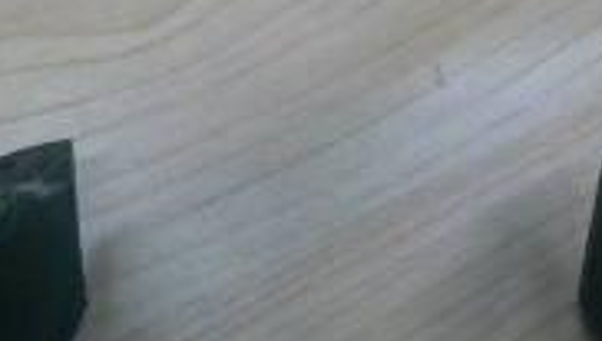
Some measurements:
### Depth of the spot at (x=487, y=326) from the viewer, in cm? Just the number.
10.5

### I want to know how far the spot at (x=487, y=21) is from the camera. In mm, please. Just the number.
128

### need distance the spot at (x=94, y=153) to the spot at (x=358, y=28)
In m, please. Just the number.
0.050

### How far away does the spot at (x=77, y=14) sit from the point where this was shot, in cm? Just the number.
12.5

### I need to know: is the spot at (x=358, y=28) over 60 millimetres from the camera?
yes

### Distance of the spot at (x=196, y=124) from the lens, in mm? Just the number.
117

